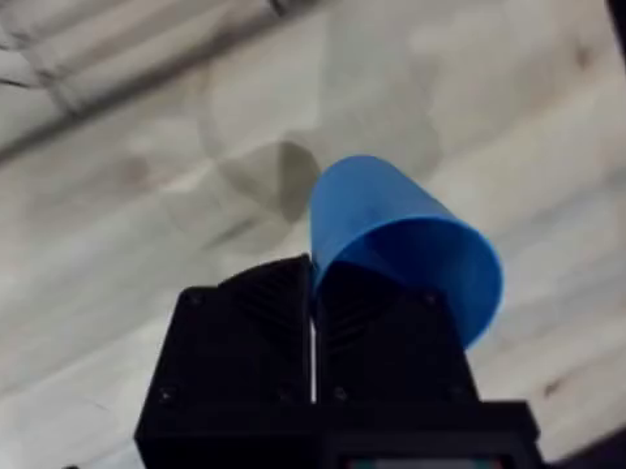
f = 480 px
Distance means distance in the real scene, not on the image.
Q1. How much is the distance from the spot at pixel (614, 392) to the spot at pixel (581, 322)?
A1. A straight line from the spot at pixel (614, 392) to the spot at pixel (581, 322) would be 9 centimetres long.

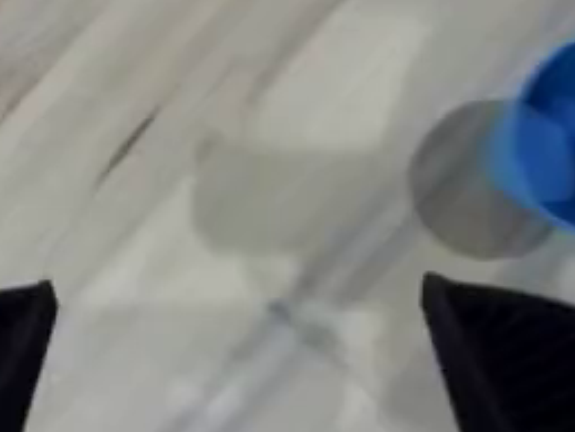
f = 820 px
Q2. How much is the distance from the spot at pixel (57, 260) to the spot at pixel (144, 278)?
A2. A straight line from the spot at pixel (57, 260) to the spot at pixel (144, 278) would be 5 centimetres long.

